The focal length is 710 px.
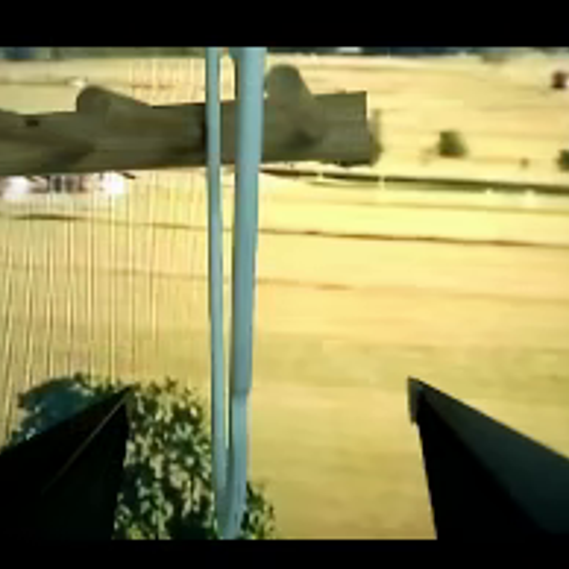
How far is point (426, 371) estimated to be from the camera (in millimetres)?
242

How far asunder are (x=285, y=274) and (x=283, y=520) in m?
0.09

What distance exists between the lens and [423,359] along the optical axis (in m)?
0.24

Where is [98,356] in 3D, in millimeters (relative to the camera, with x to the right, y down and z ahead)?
(-69, 26, 256)

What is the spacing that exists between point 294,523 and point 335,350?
0.07 meters

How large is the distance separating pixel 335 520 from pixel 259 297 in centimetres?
8.4

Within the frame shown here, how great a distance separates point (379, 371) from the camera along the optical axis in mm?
244

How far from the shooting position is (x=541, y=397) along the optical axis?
23.8 centimetres

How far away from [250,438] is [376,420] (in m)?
0.04

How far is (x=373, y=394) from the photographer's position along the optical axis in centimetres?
24.5

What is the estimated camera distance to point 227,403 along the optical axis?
253 mm

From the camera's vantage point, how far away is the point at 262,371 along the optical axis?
0.25 meters

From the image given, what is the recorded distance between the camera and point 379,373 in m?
0.24

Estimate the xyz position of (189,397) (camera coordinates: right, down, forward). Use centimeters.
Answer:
(-3.5, 4.1, 25.4)

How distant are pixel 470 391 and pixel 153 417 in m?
0.11

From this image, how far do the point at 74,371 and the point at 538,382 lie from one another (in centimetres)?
16.4

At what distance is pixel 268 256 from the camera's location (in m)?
0.24

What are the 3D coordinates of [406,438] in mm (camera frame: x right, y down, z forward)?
(42, 53, 245)
